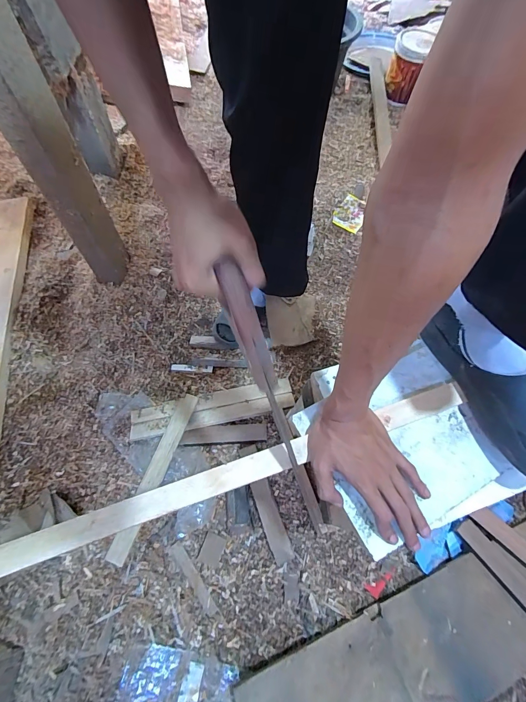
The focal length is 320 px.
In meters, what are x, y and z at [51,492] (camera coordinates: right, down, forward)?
(-0.411, 0.274, 0.624)

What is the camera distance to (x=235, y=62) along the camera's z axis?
0.45 meters

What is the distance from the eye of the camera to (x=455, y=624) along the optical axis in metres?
0.58

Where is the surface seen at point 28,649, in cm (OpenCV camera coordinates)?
(-39.3, 50.1, 53.9)

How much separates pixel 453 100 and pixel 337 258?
90.2cm

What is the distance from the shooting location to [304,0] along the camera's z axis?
0.39 m

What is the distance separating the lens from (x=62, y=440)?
0.71 meters

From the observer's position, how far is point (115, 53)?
243 mm

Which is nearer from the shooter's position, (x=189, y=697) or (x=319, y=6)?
(x=319, y=6)

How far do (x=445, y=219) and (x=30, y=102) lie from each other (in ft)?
2.26

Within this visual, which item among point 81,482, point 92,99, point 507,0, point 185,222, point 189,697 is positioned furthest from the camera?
point 92,99

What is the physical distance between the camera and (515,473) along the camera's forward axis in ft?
1.31

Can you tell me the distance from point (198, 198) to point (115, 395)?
647 mm

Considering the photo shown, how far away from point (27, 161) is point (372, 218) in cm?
65.2

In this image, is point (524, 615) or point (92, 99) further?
point (92, 99)

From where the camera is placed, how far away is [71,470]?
0.68 metres

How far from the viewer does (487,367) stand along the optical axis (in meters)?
0.37

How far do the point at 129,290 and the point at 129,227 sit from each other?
0.27m

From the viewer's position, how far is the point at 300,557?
628 millimetres

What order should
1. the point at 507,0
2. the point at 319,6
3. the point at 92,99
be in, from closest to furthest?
the point at 507,0 → the point at 319,6 → the point at 92,99

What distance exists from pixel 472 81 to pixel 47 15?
3.150 ft

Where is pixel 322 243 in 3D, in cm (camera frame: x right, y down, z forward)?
(18.7, -34.0, 101.5)
